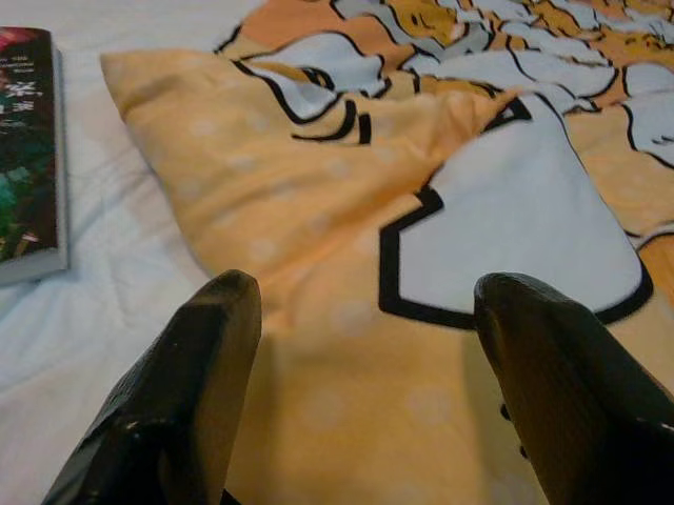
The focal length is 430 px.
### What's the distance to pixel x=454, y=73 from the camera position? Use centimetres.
37.0

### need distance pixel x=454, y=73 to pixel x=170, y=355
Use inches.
14.6

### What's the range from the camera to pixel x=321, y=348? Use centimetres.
11.7

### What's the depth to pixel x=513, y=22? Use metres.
0.513

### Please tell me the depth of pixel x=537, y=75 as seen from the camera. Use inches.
16.1

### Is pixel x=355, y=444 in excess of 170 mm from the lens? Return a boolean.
false

